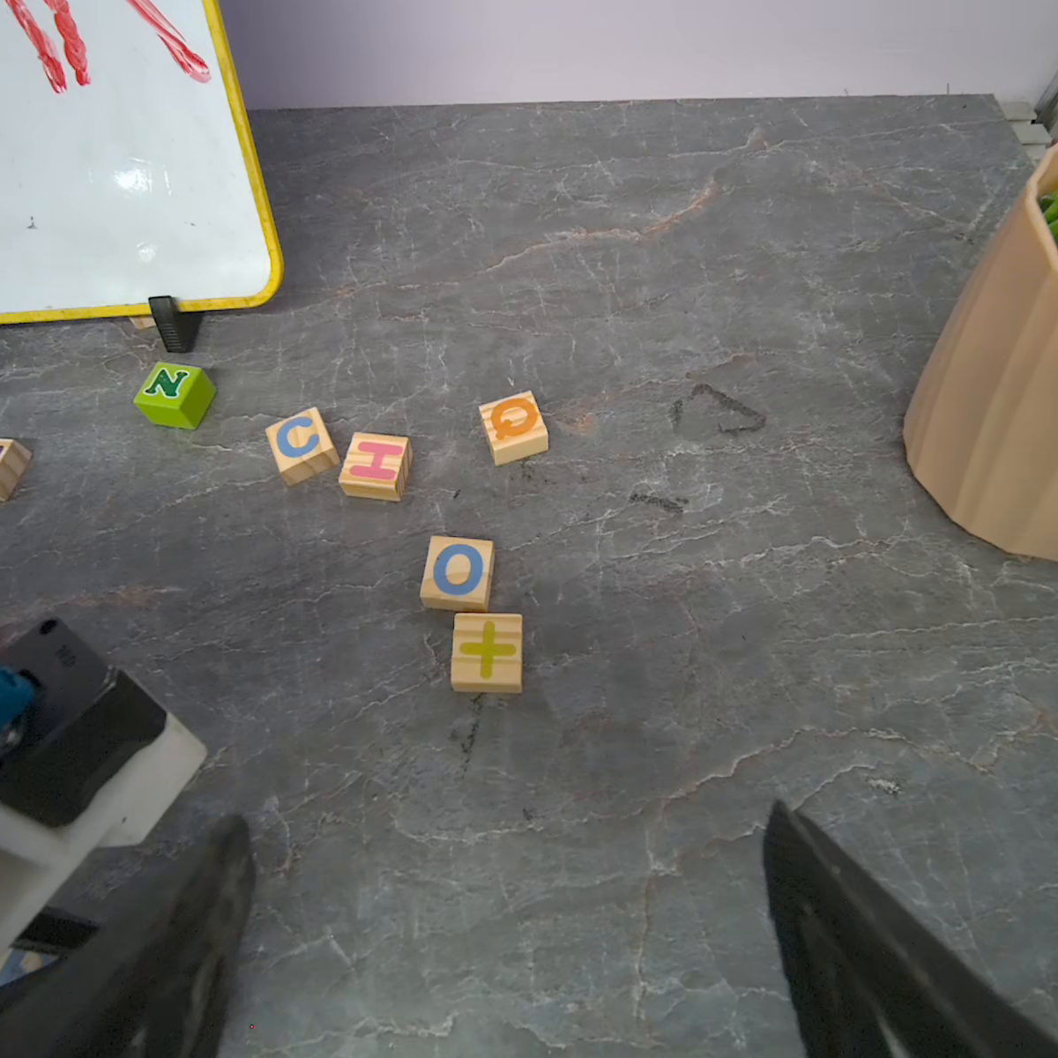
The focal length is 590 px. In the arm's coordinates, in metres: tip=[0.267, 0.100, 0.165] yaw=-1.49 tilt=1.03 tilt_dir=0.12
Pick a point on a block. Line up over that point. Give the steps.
Block: pixel (458, 560)
Where the gripper would land: (538, 890)
Offset right in the image ≈ -0.033 m
Offset up in the image ≈ 0.123 m
Image right, in the arm's axes = (cos(yaw), sin(yaw)) = (cos(-1.49), sin(-1.49)) = (0.081, -0.997)
Image up, in the arm's axes = (-sin(yaw), cos(yaw)) = (0.997, 0.081)
Move = offset right × image right + offset up × image up = -0.033 × (0.081, -0.997) + 0.123 × (0.997, 0.081) = (0.120, 0.043) m
Goal = tip + move = (0.267, 0.100) + (0.120, 0.043) = (0.387, 0.143) m
Distance to move = √(0.120² + 0.043²) = 0.127 m
Lined up to begin with (within 0.02 m)? 0.127 ≥ 0.02, so no
